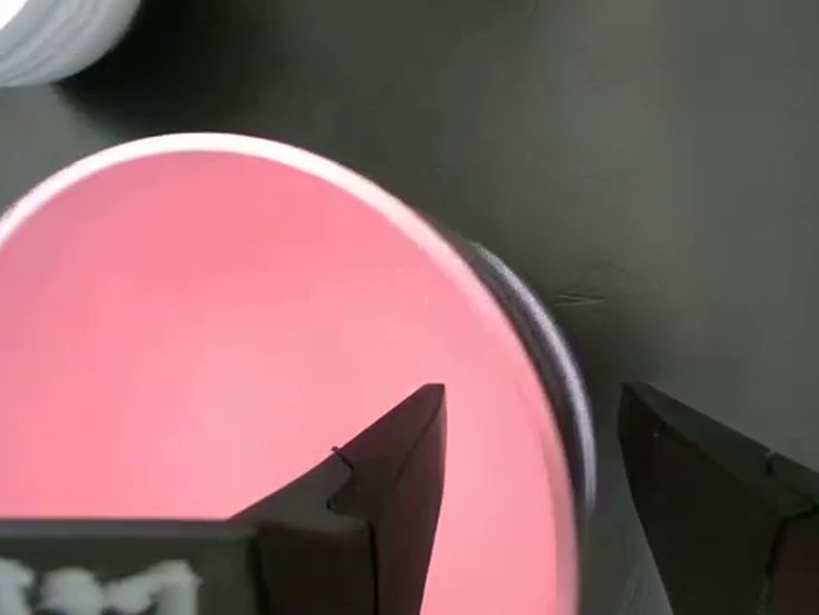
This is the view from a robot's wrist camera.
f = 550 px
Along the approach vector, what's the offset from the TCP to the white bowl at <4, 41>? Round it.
roughly 15 centimeters

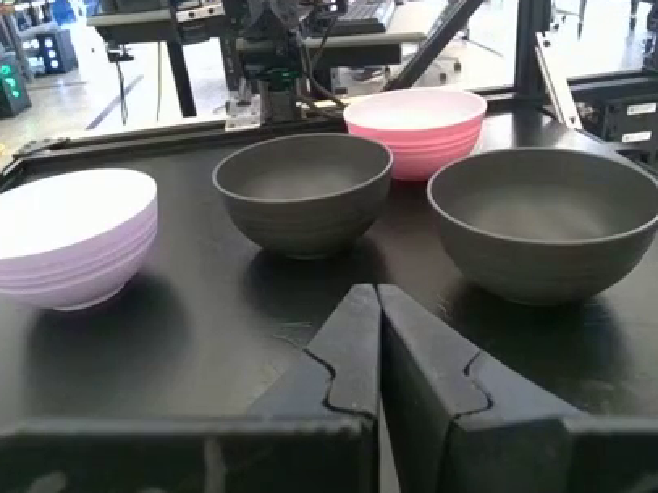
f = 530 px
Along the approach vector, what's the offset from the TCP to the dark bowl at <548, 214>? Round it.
roughly 30 centimeters

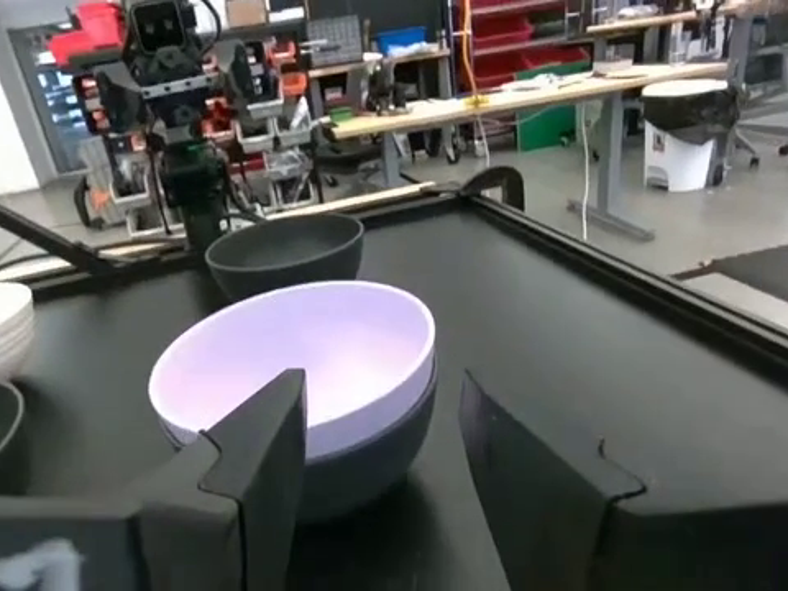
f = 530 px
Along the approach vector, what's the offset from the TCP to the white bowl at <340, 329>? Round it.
roughly 21 centimeters

